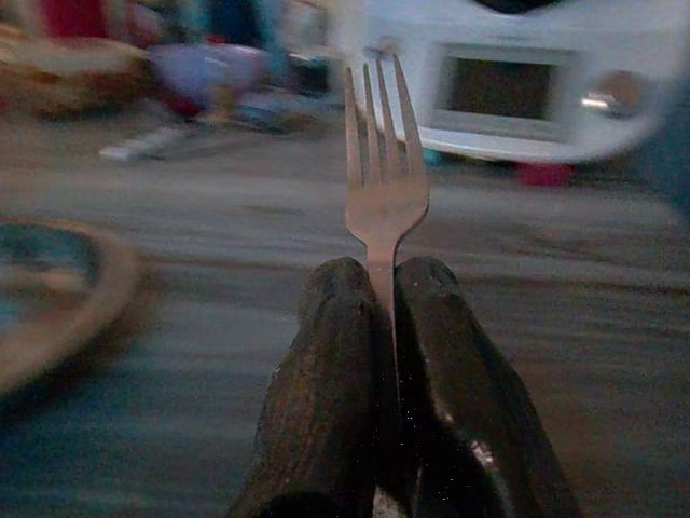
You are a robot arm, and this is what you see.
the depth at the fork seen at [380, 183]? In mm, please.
~119 millimetres.

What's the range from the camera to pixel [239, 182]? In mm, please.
~325 millimetres.

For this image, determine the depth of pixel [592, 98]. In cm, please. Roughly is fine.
~35 centimetres.

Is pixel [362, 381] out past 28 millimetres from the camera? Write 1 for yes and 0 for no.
1

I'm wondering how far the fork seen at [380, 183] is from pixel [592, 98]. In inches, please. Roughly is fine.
~13 inches.

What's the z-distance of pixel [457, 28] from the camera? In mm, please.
~383 millimetres.

